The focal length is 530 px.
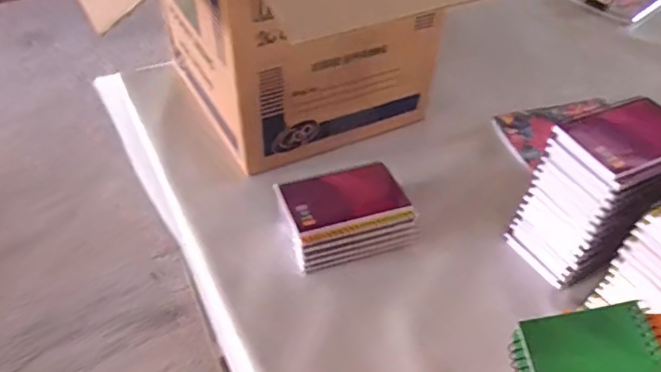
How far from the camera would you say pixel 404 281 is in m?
0.55

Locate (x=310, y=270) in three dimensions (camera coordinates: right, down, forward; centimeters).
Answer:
(-2.1, 9.1, 56.3)

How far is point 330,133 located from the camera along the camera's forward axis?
689 millimetres

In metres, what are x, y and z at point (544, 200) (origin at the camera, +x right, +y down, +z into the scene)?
(0.225, 0.015, 0.553)

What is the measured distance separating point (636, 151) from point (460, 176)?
229 millimetres

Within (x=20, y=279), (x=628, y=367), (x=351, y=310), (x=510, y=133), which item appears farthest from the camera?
(x=20, y=279)

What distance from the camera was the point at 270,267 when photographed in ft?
1.88

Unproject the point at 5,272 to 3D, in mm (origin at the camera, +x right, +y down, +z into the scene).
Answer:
(-903, 242, 1503)

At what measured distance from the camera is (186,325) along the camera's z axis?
1.35 metres

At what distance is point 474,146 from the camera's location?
714 millimetres

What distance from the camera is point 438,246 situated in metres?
0.59

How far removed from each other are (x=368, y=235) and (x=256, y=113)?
190 mm

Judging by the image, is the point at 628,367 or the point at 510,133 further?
the point at 510,133

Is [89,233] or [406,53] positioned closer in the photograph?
[406,53]

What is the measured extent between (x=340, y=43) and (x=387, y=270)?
10.07 inches

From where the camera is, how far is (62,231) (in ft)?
4.98

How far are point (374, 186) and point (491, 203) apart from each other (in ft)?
0.49

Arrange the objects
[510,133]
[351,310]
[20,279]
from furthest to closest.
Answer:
[20,279], [510,133], [351,310]

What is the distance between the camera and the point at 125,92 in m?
0.78

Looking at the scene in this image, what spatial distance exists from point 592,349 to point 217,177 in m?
0.46

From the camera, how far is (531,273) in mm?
572

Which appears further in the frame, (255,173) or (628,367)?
(255,173)

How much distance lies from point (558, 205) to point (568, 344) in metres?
0.23
